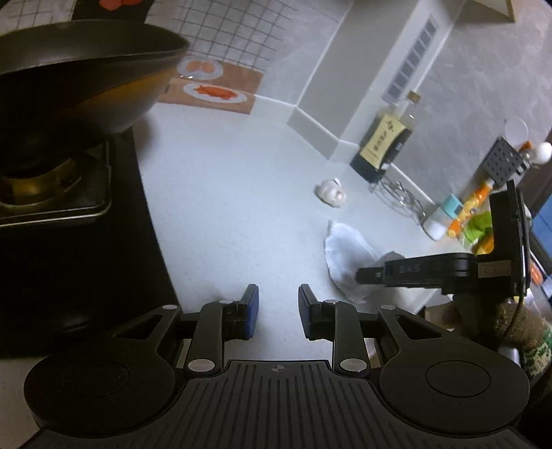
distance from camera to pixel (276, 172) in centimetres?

Approx. 45.0 cm

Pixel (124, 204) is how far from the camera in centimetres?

Approx. 23.5 cm

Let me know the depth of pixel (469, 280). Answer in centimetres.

Approx. 16.4 cm

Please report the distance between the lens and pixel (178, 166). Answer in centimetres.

Approx. 34.0 cm

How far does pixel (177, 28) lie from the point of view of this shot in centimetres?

Approx. 37.4 cm

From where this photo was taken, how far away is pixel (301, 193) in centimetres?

Approx. 43.3 cm

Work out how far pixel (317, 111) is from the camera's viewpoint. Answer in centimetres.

Approx. 64.4 cm

